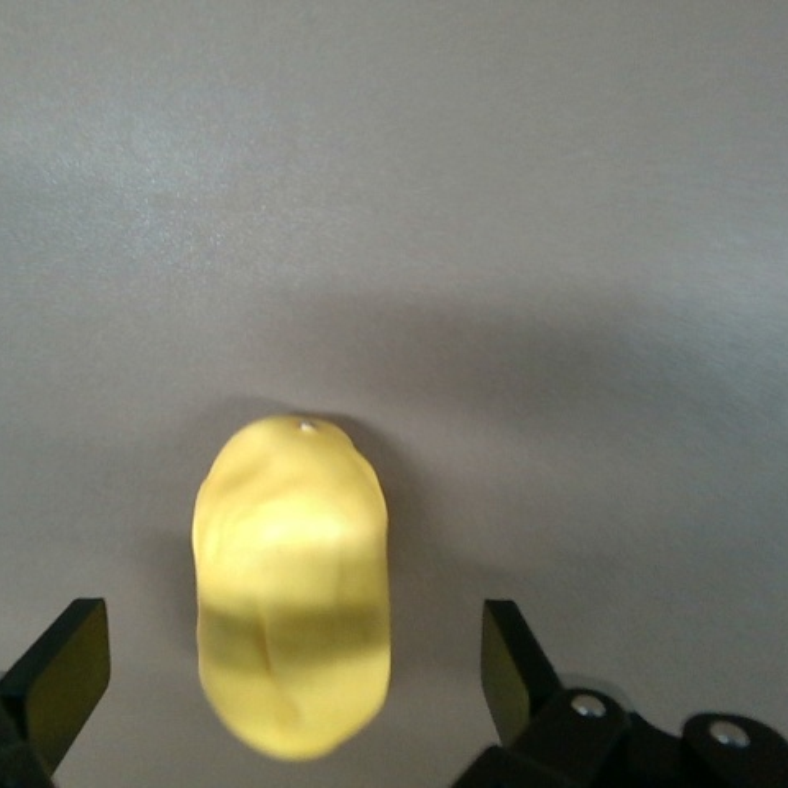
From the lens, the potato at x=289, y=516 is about 155 mm away.
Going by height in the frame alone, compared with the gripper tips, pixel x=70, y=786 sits lower.
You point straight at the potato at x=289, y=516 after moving 1 mm left and 35 mm up.
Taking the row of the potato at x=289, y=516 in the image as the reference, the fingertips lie below it.
